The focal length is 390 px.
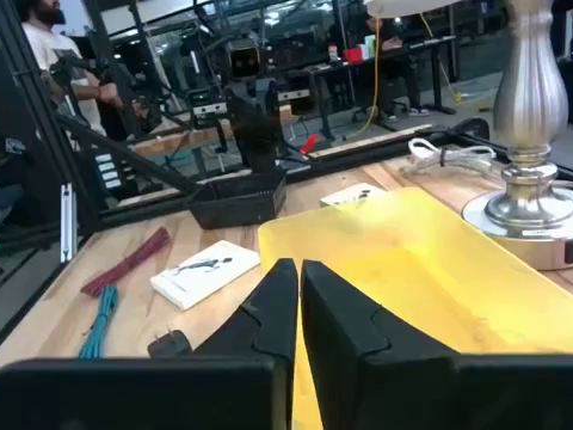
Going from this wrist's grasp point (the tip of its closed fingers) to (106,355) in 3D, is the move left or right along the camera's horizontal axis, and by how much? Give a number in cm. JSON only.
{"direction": "left", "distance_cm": 18.6}

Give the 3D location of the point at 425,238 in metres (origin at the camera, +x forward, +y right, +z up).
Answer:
(0.420, 0.147, -0.025)

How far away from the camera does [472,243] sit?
335mm

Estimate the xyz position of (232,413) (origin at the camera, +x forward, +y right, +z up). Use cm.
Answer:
(3.5, -0.5, -1.8)

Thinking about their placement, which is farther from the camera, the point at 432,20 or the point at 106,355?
the point at 432,20

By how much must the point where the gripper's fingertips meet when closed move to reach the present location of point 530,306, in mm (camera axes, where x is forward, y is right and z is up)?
(174, 169, -47)

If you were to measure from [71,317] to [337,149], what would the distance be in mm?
597

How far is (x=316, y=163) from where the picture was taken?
76.1cm

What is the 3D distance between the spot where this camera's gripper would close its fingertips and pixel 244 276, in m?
0.367

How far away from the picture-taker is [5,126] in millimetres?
3079

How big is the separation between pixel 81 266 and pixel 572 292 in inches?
24.67

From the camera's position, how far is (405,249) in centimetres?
44.6

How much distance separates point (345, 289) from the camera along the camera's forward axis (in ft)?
0.279

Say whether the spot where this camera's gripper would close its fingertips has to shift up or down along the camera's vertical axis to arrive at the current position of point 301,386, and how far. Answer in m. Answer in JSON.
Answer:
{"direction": "down", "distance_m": 0.111}

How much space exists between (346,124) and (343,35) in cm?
101.3

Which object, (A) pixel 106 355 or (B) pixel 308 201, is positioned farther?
(B) pixel 308 201

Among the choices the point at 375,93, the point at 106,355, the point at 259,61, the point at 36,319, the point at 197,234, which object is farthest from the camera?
the point at 375,93

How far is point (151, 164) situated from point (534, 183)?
59.7 cm

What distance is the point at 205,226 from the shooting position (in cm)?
62.6

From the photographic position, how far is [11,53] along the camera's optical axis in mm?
610

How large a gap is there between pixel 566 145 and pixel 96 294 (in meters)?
3.287

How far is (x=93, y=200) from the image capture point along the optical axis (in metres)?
0.727

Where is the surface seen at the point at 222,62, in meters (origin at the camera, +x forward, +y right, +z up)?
(0.591, -0.099, 0.234)

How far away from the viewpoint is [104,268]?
0.578 m

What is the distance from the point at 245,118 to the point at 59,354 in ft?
1.196

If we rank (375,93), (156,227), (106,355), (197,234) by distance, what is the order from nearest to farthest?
(106,355), (197,234), (156,227), (375,93)
